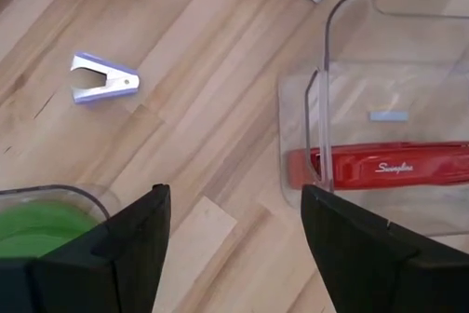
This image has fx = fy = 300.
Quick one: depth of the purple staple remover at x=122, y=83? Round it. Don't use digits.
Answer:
twenty-six centimetres
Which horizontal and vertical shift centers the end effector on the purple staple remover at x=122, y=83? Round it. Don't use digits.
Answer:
left nine centimetres, then up two centimetres
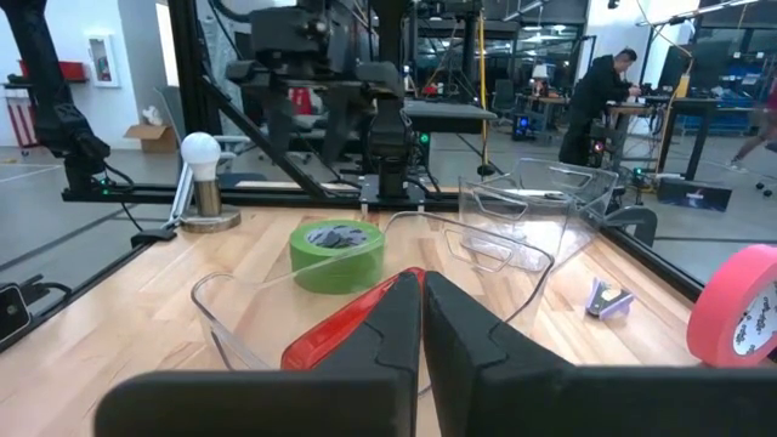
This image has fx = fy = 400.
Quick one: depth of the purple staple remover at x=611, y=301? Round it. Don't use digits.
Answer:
forty-four centimetres
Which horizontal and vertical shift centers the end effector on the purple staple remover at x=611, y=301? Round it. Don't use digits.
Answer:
right twenty-five centimetres, then down nineteen centimetres
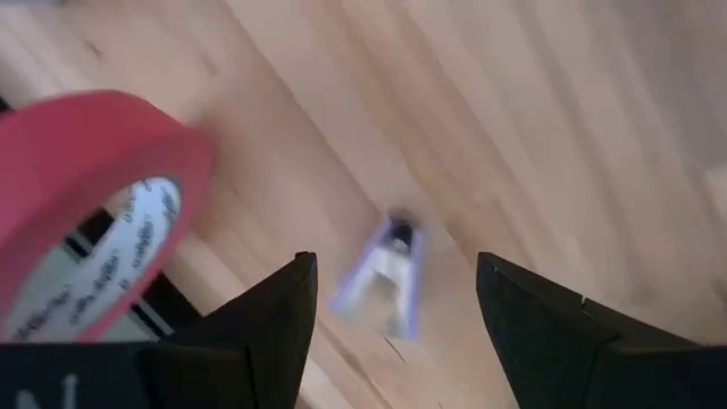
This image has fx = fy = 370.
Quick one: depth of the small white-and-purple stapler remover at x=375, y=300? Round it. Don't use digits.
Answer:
nineteen centimetres
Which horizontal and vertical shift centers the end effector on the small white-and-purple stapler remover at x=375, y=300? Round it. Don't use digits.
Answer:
left one centimetre, then down six centimetres
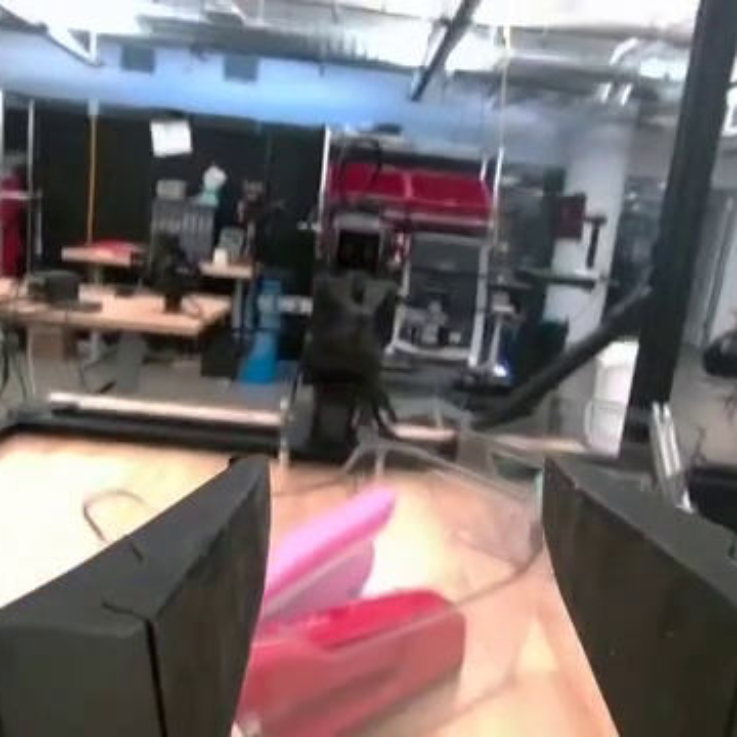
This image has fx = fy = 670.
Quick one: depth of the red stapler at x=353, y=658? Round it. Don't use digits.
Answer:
thirty-four centimetres
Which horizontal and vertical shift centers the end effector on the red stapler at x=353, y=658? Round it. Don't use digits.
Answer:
left one centimetre, then down nineteen centimetres
